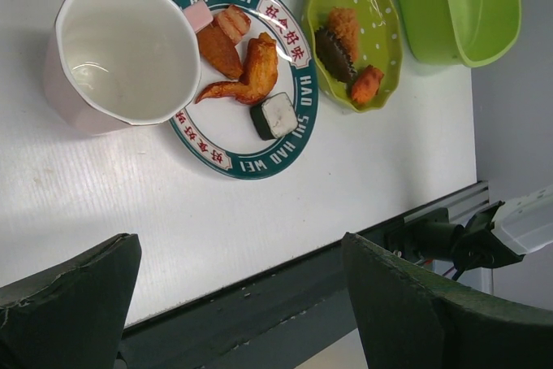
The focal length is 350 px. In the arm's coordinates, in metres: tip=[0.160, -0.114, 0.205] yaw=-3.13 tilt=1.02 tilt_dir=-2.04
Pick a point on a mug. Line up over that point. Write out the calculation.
Mug: at (122, 62)
Going straight down, the gripper lands at: (109, 216)
Gap right in the image ≈ 0.000 m
Gap up in the image ≈ 0.120 m
Image right, in the arm's axes = (cos(yaw), sin(yaw)) = (cos(-3.13), sin(-3.13)) = (-1.000, -0.012)
Image up, in the arm's axes = (-sin(yaw), cos(yaw)) = (0.012, -1.000)
Move = gap right × image right + gap up × image up = 0.000 × (-1.000, -0.012) + 0.120 × (0.012, -1.000) = (0.001, -0.120) m
Goal = tip + move = (0.160, -0.114) + (0.001, -0.120) = (0.161, -0.234) m
Distance to move = √(0.001² + (-0.120)²) = 0.120 m
Lined up already (within 0.02 m)? 0.120 ≥ 0.02, so no
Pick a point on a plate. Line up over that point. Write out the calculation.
Plate: at (213, 125)
Going straight down, the gripper lands at: (109, 216)
Gap right in the image ≈ 0.101 m
Gap up in the image ≈ 0.088 m
Image right, in the arm's axes = (cos(yaw), sin(yaw)) = (cos(-3.13), sin(-3.13)) = (-1.000, -0.012)
Image up, in the arm's axes = (-sin(yaw), cos(yaw)) = (0.012, -1.000)
Move = gap right × image right + gap up × image up = 0.101 × (-1.000, -0.012) + 0.088 × (0.012, -1.000) = (-0.100, -0.089) m
Goal = tip + move = (0.160, -0.114) + (-0.100, -0.089) = (0.060, -0.203) m
Distance to move = √((-0.100)² + (-0.089)²) = 0.134 m
Lined up already (within 0.02 m)? 0.134 ≥ 0.02, so no
